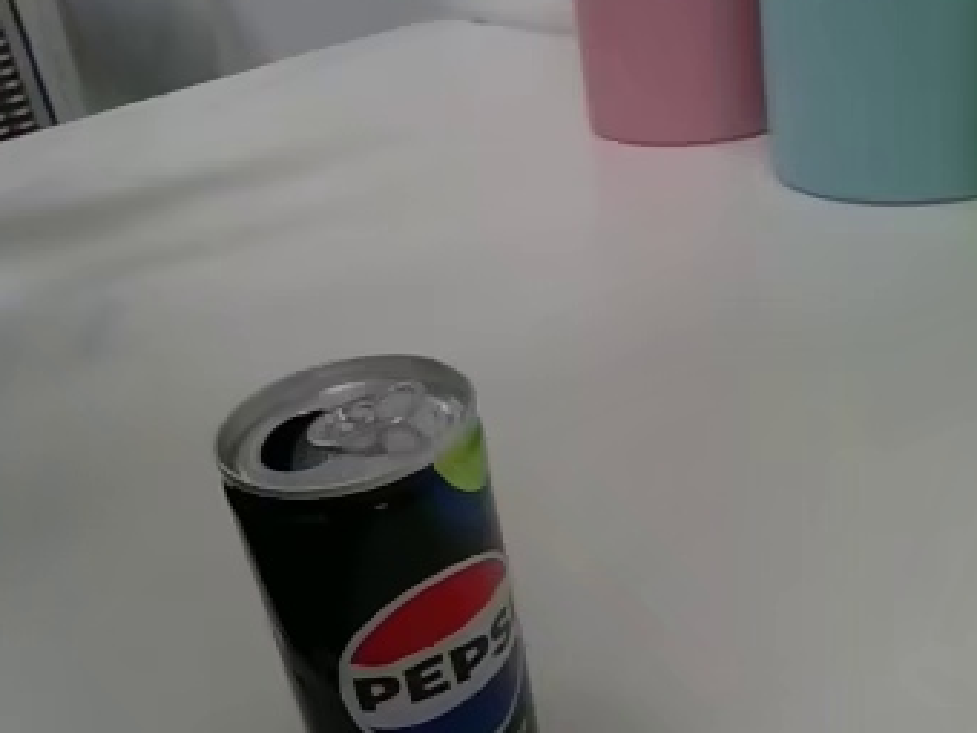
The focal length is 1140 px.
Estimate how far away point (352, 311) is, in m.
0.53
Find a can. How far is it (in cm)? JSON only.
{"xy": [372, 530], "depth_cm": 20.5}
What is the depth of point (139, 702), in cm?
31.6
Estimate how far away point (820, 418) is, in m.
0.39
